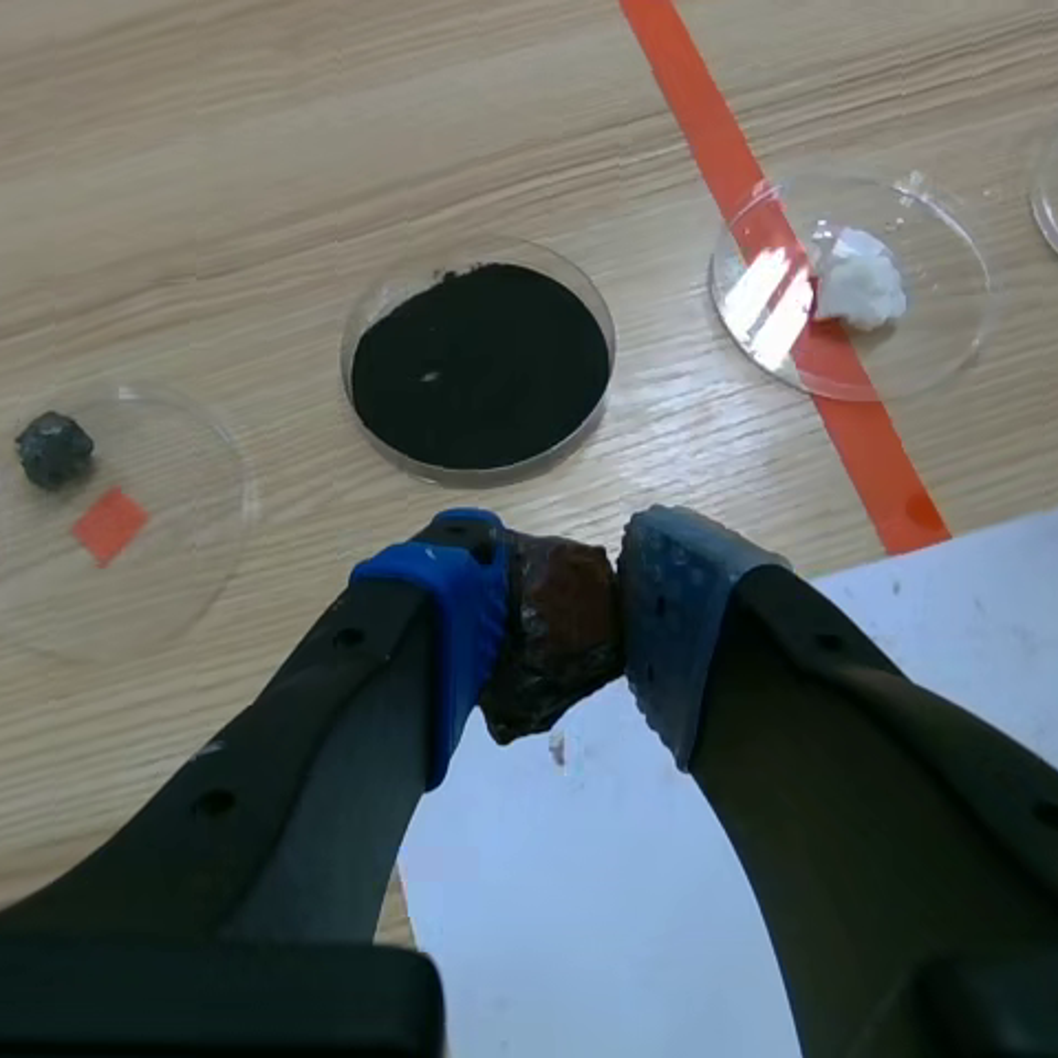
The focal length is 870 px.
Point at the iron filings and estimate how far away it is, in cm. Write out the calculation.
Position in the image: (479, 364)
Opposite edges: (379, 438), (586, 307)
Apparent span = sqrt((586 - 379)^2 + (438 - 307)^2) = 245 px
Real span: about 8.3 cm
Depth = focal length * real span / apparent span = 870 * 8.3 / 245 = 29.5 cm
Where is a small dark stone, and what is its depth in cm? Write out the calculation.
Position in the image: (51, 448)
Opposite edges: (22, 465), (87, 432)
Apparent span = sqrt((87 - 22)^2 + (465 - 432)^2) = 73 px
Real span: about 2.2 cm
Depth = focal length * real span / apparent span = 870 * 2.2 / 73 = 26.2 cm
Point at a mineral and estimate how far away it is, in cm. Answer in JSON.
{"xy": [545, 653], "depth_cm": 14.1}
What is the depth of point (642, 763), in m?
0.242
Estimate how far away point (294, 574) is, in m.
0.269
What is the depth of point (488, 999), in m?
0.224
